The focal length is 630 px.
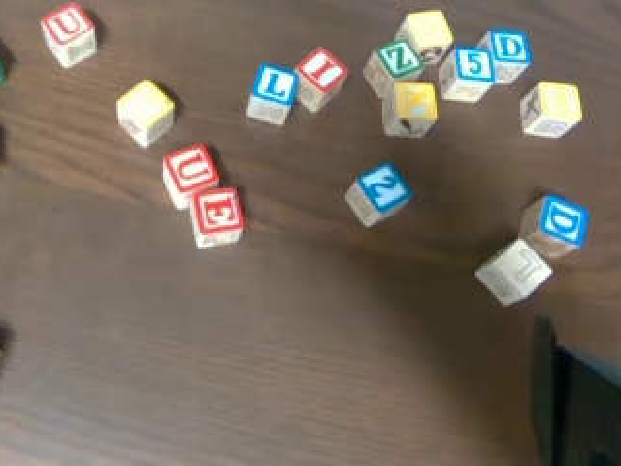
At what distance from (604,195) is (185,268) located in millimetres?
330

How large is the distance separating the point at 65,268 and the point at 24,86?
0.149 metres

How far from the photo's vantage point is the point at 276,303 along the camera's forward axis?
437 millimetres

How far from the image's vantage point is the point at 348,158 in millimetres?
488

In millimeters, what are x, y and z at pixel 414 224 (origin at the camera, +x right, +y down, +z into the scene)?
(73, -7, 482)

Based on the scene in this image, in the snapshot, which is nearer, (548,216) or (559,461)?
(559,461)

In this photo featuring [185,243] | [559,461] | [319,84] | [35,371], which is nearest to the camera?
[559,461]

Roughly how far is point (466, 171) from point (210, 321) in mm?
230

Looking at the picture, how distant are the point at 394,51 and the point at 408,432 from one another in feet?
0.897

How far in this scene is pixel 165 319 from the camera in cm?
41.6

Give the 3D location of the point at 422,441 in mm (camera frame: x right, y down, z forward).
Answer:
(69, 133, 432)

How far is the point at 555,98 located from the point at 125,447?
401 millimetres

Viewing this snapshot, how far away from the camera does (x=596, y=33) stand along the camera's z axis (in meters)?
0.586

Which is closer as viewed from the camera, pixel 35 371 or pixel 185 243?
pixel 35 371

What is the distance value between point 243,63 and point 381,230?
6.67 inches

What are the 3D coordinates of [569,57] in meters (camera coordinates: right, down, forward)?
(0.217, -0.151, 0.570)

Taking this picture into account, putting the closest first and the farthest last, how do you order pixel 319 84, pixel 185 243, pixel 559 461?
pixel 559 461, pixel 185 243, pixel 319 84

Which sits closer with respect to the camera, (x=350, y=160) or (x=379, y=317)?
(x=379, y=317)

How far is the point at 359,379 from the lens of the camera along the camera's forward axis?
1.427ft

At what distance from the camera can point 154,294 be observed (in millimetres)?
419

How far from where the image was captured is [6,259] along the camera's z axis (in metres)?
0.402

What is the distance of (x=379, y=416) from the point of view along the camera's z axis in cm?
43.0

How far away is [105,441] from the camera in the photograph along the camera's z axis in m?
0.383
